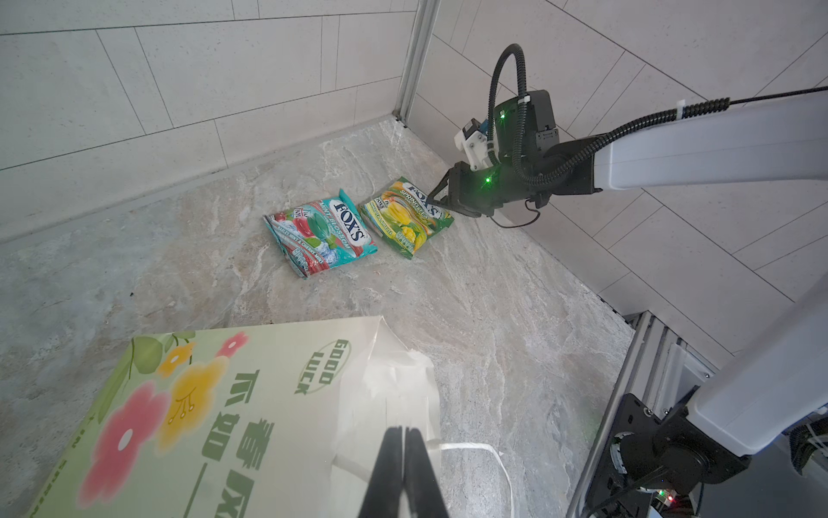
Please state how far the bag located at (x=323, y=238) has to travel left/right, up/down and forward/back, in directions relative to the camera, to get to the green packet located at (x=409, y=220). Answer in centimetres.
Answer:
right by 13.8, up by 3.8, forward by 6.2
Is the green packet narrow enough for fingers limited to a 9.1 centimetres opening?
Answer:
No
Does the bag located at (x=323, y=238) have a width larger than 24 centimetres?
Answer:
No
